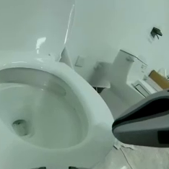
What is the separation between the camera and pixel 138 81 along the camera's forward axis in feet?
3.059

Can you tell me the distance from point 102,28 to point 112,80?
476 millimetres

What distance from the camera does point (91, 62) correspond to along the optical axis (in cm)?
113.5

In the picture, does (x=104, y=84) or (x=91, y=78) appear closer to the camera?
(x=91, y=78)

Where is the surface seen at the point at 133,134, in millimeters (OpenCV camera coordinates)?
(57, 53, 113)

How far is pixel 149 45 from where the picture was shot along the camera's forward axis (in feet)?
5.141

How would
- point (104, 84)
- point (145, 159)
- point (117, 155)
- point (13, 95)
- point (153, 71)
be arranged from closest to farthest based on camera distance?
point (13, 95) → point (117, 155) → point (145, 159) → point (104, 84) → point (153, 71)

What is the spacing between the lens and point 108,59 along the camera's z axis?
1256mm

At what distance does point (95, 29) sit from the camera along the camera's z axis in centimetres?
94.4

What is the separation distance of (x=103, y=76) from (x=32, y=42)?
3.516ft

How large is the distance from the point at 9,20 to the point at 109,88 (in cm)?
105.2

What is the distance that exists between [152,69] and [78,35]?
186.5 cm

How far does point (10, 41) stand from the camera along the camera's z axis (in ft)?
1.110

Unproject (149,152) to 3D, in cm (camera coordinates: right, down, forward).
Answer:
(68.3, 61.5, 91.1)

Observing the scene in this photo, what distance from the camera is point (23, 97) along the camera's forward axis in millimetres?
384

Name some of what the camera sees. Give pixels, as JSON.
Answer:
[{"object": "white toilet seat", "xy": [97, 112]}, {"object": "lid", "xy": [20, 4]}]

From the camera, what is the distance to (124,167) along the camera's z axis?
0.647m

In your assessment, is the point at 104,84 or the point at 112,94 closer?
the point at 112,94
